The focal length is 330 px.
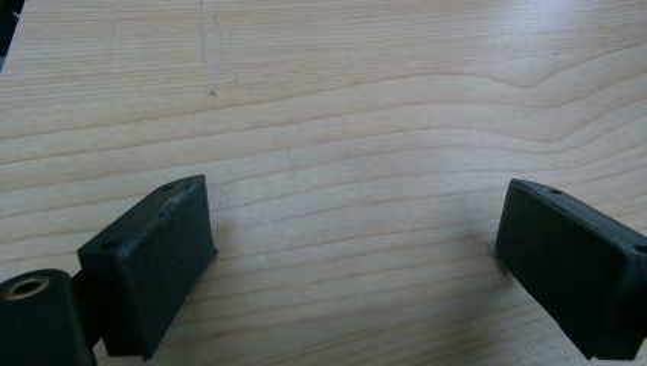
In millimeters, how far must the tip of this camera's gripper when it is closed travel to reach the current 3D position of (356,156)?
18

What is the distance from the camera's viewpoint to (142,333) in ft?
0.207

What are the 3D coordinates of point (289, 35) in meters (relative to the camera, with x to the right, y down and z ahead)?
(-0.015, -0.065, 0.145)

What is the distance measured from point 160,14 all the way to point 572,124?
0.591 ft

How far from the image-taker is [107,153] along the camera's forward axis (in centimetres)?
11.9

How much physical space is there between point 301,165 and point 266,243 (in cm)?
3.0

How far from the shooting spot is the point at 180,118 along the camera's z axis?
0.126 meters

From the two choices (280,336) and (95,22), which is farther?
(95,22)

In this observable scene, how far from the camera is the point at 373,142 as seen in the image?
121mm

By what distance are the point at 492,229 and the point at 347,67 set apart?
0.271 feet

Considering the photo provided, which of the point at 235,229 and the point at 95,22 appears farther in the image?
the point at 95,22

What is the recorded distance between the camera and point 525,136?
0.399ft

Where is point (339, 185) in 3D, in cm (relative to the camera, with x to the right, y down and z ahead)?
(0.5, 0.1, 11.3)

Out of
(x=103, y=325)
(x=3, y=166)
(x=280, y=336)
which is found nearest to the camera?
(x=103, y=325)

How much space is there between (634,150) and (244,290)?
14.4 centimetres

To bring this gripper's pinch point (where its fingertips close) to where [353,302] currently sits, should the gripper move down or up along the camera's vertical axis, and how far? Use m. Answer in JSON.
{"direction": "down", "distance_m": 0.027}

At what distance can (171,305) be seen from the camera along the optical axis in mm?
72

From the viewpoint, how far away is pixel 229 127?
4.88 inches

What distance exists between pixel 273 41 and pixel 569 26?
0.132 metres

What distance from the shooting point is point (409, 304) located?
96mm

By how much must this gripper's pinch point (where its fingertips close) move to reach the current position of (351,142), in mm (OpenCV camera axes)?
(1, -22, 7)

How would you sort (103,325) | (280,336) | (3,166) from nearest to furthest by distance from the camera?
(103,325) < (280,336) < (3,166)

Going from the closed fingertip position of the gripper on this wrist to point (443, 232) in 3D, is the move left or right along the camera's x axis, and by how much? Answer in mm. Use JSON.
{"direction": "right", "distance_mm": 29}

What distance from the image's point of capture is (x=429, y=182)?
0.113 m

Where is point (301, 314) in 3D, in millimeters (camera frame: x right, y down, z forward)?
(-6, 38, 95)

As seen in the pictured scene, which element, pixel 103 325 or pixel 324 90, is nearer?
pixel 103 325
